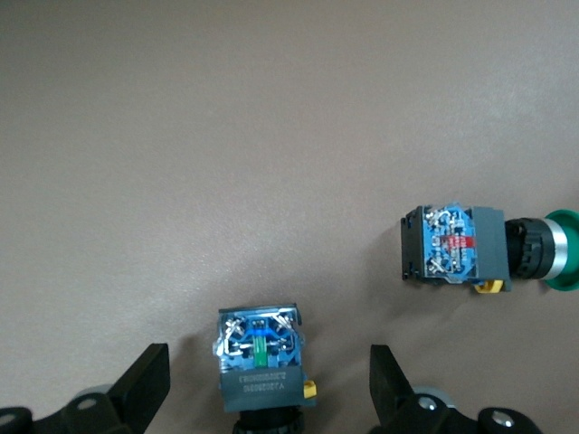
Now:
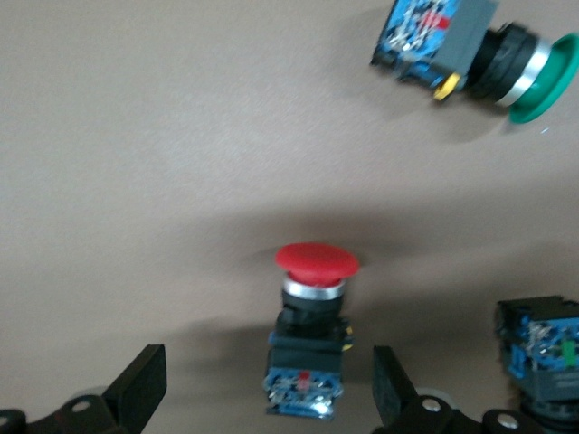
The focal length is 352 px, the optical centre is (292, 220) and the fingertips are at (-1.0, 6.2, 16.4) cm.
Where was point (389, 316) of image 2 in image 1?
out of view
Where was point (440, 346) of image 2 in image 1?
out of view
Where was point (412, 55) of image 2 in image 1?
[455, 277]
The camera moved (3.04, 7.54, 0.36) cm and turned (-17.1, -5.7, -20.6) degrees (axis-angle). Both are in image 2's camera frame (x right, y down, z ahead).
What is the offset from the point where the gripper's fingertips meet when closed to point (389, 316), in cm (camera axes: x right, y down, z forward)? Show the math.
Match in image 1: out of view, so can't triangulate
Depth by eye ≈ 18.3 cm
Right of the camera = (x - centre x) × depth / focal length = (389 - 292) × 18.3 / 352 = 5.0 cm
Down from the camera = (y - centre y) × depth / focal length = (316 - 220) × 18.3 / 352 = 5.0 cm
From the fingertips = (right, down, depth) - fingertips = (5.0, 5.0, 18.3) - (-1.0, 6.2, 16.4) = (6.0, -1.2, 1.9) cm
Would closing now pinch that exact spot? no
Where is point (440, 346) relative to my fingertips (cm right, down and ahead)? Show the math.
Match in image 1: out of view, so can't triangulate
Depth by eye ≈ 18.4 cm
Right of the camera = (x - centre x) × depth / focal length = (440 - 292) × 18.4 / 352 = 7.7 cm
Down from the camera = (y - centre y) × depth / focal length = (346 - 220) × 18.4 / 352 = 6.6 cm
From the fingertips = (right, down, depth) - fingertips = (7.7, 6.6, 18.4) - (-1.0, 6.2, 16.4) = (8.7, 0.4, 2.0) cm
Would closing now pinch that exact spot? no
